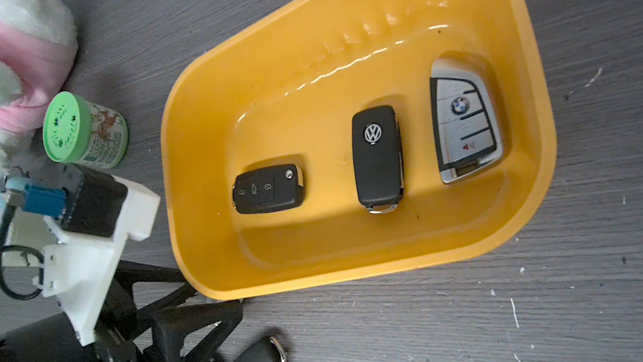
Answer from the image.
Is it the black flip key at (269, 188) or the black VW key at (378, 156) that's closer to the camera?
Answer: the black VW key
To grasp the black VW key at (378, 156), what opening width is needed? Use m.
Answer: 0.034 meters
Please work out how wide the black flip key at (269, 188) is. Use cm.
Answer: 3.4 centimeters
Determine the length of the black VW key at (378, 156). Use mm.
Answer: 67 millimeters
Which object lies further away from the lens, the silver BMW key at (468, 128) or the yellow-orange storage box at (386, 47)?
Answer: the yellow-orange storage box
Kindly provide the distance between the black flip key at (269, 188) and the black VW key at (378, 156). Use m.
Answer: 0.091 meters
